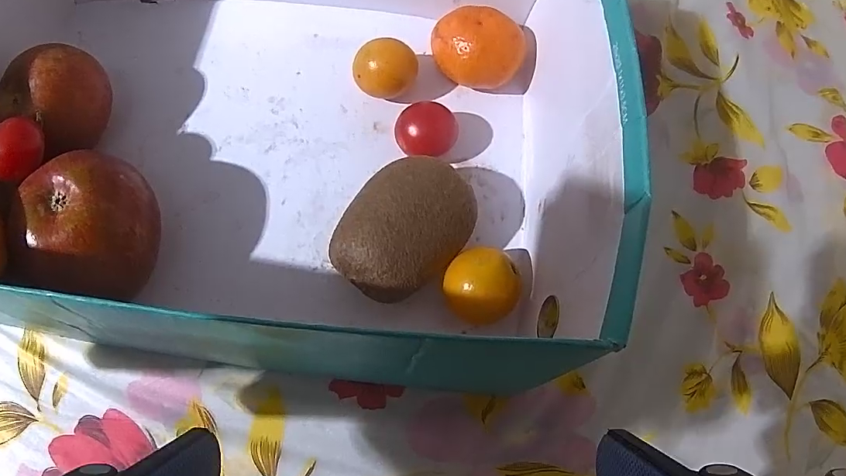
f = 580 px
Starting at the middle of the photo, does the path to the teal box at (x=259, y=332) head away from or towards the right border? away from
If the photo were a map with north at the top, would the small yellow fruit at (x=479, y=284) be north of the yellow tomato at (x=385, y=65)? no
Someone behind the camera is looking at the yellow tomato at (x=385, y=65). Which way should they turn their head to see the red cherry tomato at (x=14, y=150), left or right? left
